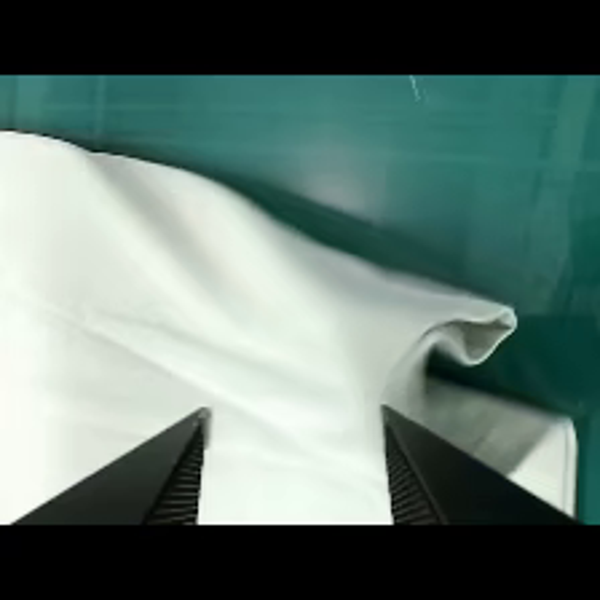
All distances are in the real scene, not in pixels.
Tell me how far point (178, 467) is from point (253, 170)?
209 millimetres

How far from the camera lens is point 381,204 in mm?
292

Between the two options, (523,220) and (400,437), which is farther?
(523,220)

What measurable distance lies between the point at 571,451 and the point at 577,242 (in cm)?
9.2

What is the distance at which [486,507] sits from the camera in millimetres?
110

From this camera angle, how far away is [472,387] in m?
0.292

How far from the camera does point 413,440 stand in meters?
0.144

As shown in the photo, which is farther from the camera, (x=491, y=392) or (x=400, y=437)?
(x=491, y=392)

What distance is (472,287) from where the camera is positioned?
0.283 meters

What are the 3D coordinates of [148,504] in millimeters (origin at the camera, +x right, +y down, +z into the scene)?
(-22, 34, 121)

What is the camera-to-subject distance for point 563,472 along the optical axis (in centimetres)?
27.8

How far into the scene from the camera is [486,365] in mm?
287

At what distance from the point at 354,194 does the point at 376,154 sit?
0.021 metres

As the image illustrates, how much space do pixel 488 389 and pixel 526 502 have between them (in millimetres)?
187

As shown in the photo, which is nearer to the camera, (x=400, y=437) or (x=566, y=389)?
(x=400, y=437)

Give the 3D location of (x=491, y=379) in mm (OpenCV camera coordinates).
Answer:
(108, 21, 287)

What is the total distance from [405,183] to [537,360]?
0.100 m

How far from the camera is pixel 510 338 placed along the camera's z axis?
280 mm

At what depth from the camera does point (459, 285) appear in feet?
0.932

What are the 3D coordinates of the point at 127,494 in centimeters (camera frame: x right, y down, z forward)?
(-2.5, 3.0, 11.6)

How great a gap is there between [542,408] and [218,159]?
19.9 cm
